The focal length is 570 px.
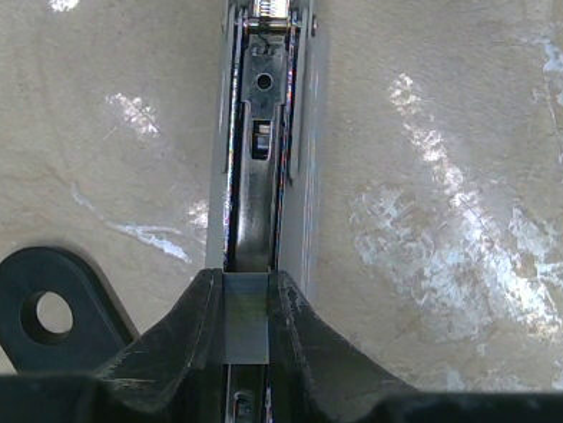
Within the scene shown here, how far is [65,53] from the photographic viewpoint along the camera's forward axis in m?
0.180

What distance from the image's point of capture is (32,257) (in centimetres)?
18.5

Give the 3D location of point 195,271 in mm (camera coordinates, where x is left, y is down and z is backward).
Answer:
(29, 20, -186)

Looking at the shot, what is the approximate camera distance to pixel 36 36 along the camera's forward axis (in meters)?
0.181

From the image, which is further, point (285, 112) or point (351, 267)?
point (351, 267)

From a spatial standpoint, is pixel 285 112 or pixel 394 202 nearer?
pixel 285 112

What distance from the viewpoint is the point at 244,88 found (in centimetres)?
15.5

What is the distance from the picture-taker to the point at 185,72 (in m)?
0.178

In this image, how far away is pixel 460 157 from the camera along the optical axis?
175 millimetres

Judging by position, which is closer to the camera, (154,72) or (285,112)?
(285,112)

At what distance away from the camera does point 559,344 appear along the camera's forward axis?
0.180m

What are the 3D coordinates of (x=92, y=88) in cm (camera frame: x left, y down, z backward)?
(6.2, -4.0, -18.1)

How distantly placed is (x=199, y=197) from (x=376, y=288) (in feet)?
0.210

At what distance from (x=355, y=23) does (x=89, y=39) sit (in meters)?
0.085

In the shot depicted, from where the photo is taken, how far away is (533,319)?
0.179 meters

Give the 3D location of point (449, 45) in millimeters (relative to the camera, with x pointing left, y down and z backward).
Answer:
(-50, -50, -171)

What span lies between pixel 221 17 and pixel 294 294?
0.097 metres

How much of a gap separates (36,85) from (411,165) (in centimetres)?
12.5

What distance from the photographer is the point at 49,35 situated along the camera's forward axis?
7.09 inches

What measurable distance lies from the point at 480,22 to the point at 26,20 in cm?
14.3

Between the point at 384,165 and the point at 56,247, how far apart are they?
11.3 cm
